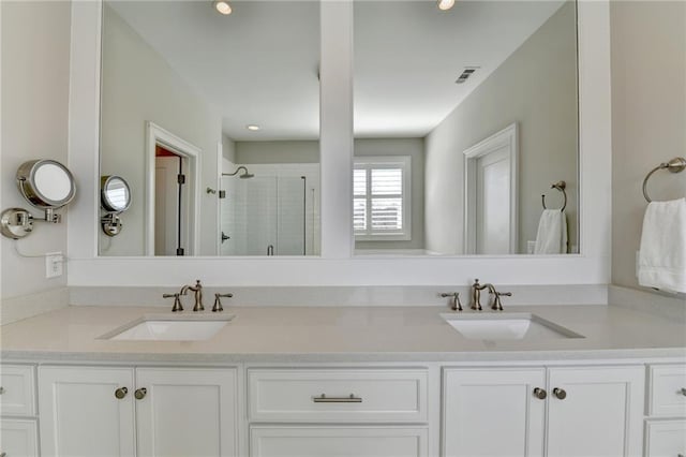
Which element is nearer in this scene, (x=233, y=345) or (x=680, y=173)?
(x=233, y=345)

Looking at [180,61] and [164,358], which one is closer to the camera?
[164,358]

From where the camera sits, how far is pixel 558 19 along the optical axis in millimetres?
1599

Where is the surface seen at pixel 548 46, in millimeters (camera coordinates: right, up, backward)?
(1028, 910, -1596)

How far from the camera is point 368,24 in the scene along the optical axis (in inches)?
61.7

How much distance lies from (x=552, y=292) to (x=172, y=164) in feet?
6.60

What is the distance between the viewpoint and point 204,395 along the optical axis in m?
0.99

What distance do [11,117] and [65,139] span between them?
0.30 m

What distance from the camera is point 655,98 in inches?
52.6

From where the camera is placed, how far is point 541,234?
1.59 meters

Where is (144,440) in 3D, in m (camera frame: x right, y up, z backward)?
(-0.63, -0.67, -1.00)

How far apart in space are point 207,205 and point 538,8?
1.94 meters

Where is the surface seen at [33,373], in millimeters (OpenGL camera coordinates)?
(-980, -460, -1010)

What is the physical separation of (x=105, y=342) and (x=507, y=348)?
131cm

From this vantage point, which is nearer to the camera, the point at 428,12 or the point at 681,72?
the point at 681,72

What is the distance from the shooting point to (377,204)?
1.60m

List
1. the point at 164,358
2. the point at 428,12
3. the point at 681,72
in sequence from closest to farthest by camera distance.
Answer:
the point at 164,358, the point at 681,72, the point at 428,12

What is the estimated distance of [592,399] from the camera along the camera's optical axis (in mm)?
1000

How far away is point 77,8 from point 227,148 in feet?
3.27

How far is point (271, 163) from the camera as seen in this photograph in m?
1.61

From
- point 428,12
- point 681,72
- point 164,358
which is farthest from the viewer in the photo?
point 428,12

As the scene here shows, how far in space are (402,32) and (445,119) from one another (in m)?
0.48

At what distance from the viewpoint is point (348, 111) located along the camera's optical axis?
5.14ft
